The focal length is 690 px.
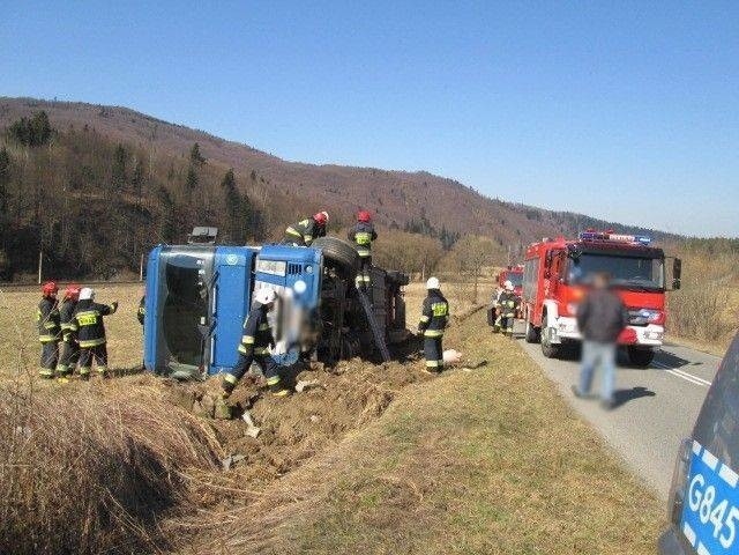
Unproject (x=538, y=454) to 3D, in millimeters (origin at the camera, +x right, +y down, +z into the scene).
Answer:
(2153, 2256, 8781)

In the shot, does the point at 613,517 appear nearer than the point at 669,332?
No

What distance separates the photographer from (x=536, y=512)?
24.1 ft

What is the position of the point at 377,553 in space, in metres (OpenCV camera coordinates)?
(0.07, 2.64, 6.62)

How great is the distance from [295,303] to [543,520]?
7.17 meters

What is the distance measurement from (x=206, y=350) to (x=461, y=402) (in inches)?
160

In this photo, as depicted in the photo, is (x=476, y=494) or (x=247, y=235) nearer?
(x=247, y=235)

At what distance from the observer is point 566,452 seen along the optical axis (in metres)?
8.83

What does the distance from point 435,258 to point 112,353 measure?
1954cm

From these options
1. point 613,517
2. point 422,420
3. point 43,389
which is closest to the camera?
point 613,517

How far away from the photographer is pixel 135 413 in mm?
9641

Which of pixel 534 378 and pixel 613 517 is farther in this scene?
pixel 534 378

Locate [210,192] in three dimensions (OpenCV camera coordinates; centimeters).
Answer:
(-67, -36, 292)

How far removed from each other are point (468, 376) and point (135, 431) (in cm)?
629

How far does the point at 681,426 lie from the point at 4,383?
9435 millimetres

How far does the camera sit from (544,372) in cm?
720

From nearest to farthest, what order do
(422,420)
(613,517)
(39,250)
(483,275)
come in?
(483,275), (613,517), (422,420), (39,250)

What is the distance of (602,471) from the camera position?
8328 millimetres

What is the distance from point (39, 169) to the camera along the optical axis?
8.77 metres

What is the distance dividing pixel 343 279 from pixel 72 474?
4411mm

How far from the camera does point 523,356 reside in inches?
479

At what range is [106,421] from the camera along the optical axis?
8148 mm

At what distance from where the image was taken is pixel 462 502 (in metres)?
7.63
